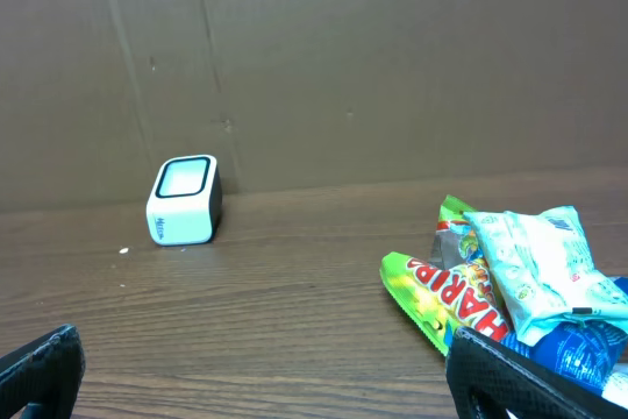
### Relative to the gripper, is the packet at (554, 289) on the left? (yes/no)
No.

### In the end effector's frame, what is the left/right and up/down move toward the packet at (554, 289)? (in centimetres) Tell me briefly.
Go 18.8 centimetres to the right and 7.7 centimetres down.

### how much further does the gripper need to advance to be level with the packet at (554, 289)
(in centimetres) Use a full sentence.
The along-axis distance from the fingertips to the packet at (554, 289) works out to 12.8 centimetres.

